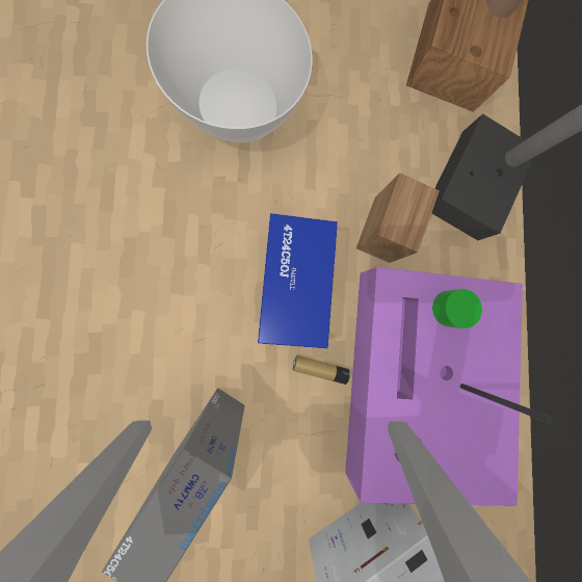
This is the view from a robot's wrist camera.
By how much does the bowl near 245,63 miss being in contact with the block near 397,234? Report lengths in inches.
Approx. 3.8 inches

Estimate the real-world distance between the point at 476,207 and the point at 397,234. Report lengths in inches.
Approx. 3.9 inches

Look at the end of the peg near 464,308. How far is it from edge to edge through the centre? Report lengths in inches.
Approx. 1.2 inches

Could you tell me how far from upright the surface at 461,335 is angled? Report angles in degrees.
Approx. 90 deg

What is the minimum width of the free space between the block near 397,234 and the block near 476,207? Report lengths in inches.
Approx. 0.7 inches

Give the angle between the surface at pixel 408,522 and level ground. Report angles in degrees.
Approx. 90 deg

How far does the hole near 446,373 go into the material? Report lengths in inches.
Approx. 0.3 inches

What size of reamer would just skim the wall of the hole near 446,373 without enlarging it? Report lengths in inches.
Approx. 0.5 inches

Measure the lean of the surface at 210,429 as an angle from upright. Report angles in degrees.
Approx. 0 deg

